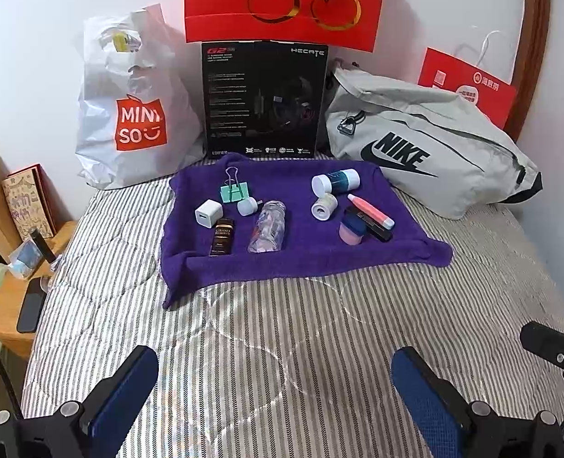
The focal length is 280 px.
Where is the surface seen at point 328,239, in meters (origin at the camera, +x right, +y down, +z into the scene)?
(0.063, 0.014, 0.381)

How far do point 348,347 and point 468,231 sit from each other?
34.1 cm

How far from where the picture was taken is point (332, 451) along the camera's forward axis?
18.9 centimetres

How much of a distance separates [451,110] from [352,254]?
33.4 cm

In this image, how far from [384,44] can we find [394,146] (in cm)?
25.2

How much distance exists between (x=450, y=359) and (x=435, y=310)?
0.070 metres

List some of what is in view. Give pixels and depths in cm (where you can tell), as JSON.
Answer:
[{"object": "pink pen-shaped tube", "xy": [371, 210], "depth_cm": 41.8}, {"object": "small white roll", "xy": [324, 206], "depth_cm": 39.1}, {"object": "green binder clip", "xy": [236, 191], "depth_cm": 42.3}, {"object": "clear bottle", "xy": [268, 228]}]

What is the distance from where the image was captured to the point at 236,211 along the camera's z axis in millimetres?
411

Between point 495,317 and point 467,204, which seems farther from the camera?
point 467,204

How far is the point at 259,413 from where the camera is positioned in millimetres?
215

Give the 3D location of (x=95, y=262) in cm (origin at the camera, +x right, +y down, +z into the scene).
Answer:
(-26.4, 3.9, 33.4)

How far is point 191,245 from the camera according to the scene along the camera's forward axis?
34.6 centimetres

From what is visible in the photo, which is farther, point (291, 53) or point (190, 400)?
point (291, 53)

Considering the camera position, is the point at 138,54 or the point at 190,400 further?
the point at 138,54

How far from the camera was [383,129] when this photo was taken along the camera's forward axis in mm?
455

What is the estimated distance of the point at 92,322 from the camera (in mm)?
269

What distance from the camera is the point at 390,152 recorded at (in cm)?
45.3

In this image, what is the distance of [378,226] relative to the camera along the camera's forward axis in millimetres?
392
